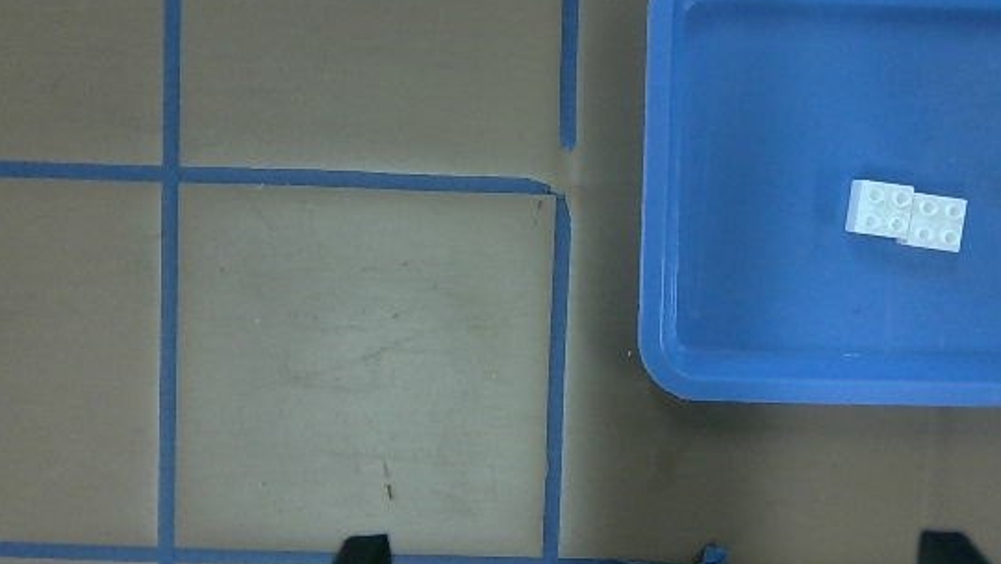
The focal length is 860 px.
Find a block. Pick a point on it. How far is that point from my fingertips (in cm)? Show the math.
Where the fingertips would meet: at (659, 542), depth: about 16.0 cm
Block: at (877, 210), depth: about 51.8 cm
Ahead = object depth - fingertip depth = 51.8 - 16.0 = 35.8 cm
Right of the fingertips: about 15.9 cm
Down from the fingertips: about -7.1 cm
Total distance = sqrt(ahead^2 + right^2 + down^2) = sqrt(35.8^2 + 15.9^2 + (-7.1)^2) = 39.8 cm
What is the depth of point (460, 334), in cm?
53.9
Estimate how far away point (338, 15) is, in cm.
52.6
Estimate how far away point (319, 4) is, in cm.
52.5
